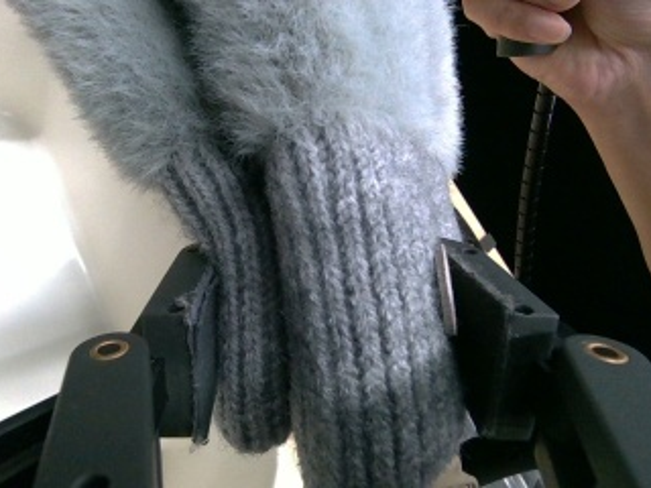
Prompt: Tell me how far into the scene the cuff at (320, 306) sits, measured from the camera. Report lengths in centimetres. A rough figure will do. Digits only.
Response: 8

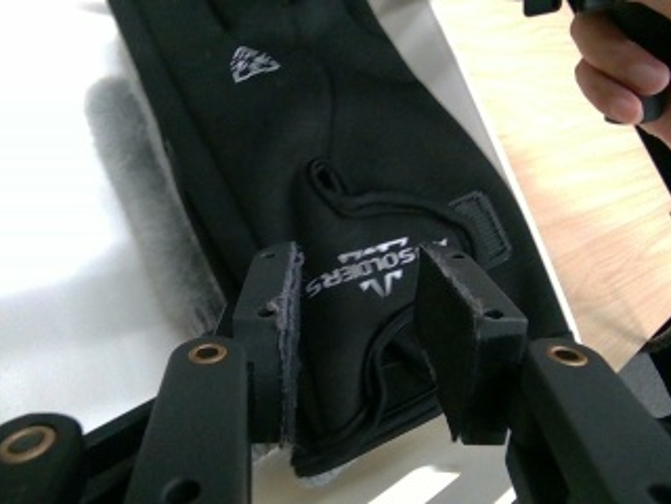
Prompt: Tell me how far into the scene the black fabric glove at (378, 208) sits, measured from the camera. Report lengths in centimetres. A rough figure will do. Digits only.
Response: 14

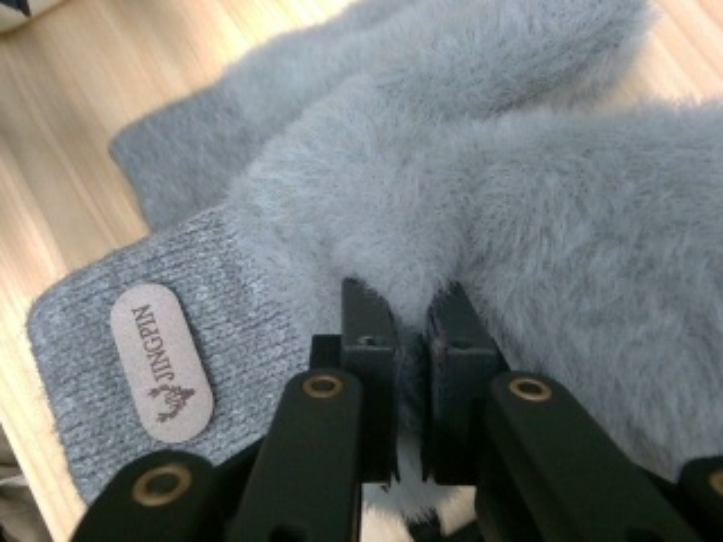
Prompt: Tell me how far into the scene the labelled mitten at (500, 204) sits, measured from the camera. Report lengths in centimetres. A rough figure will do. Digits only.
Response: 13

